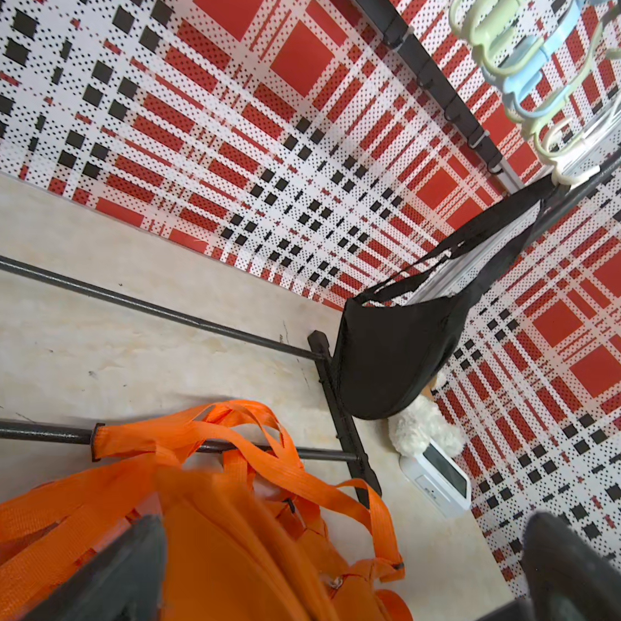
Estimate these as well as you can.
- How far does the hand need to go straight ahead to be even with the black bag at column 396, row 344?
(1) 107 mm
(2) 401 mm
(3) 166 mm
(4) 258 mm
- 2
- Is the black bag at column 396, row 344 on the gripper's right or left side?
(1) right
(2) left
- 1
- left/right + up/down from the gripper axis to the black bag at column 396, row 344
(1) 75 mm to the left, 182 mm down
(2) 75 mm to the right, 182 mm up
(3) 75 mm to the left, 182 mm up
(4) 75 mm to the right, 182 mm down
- 4
